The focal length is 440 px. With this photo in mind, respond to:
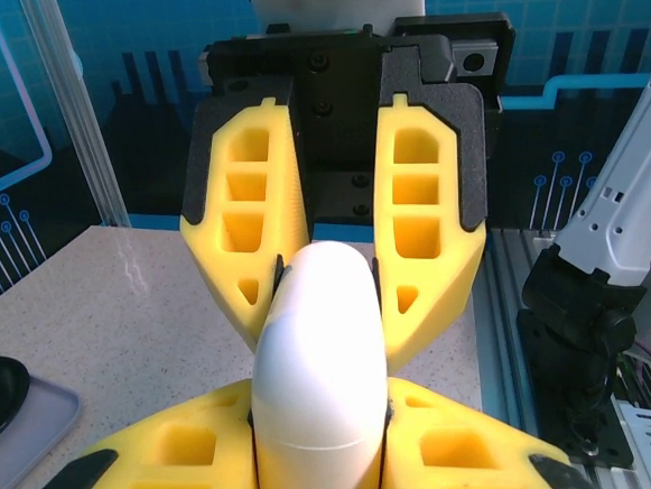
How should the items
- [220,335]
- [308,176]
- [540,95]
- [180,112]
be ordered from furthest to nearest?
[180,112] > [540,95] > [220,335] > [308,176]

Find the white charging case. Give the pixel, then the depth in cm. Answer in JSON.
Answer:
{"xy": [321, 349], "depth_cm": 6.1}

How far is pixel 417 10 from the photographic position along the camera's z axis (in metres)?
0.132

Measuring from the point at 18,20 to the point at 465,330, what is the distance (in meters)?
0.804

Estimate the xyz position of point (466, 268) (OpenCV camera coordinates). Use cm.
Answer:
(3.1, 0.5, 9.6)

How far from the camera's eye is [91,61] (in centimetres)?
72.7

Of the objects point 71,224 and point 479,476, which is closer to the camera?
point 479,476

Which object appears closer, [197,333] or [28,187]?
[197,333]

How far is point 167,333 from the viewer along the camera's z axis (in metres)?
0.563

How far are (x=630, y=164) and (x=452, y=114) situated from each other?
12.31 inches

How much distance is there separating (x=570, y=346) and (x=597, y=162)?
35.6 centimetres

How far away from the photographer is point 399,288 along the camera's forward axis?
95mm

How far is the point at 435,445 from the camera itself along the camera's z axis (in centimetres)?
6.8

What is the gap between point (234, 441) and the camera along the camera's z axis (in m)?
0.064

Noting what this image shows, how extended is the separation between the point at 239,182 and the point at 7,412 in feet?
1.637

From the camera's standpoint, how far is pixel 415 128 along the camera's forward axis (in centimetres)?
10.7

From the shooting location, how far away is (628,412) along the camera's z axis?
1.395 ft

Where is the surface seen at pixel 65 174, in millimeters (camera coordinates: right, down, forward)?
(-469, -126, 769)
